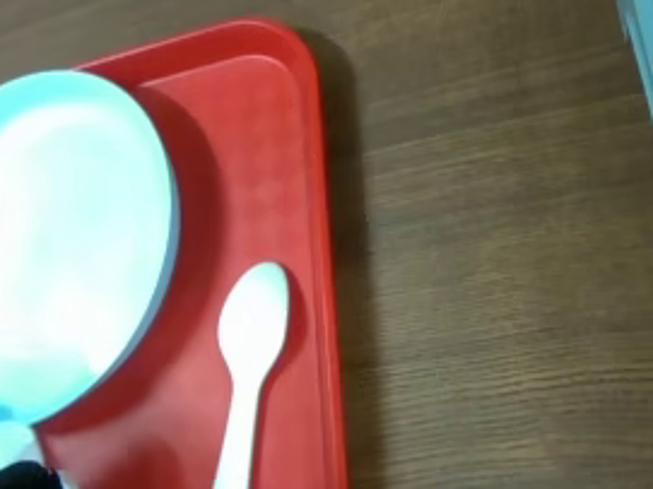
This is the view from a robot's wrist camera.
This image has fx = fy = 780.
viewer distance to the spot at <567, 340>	0.301 m.
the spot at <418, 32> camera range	0.365 m.
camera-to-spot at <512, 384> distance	0.307 m.
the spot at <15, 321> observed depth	0.420 m.
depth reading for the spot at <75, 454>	0.385 m.
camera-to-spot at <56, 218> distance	0.425 m.
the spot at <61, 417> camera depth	0.394 m.
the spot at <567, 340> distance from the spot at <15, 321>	0.277 m.
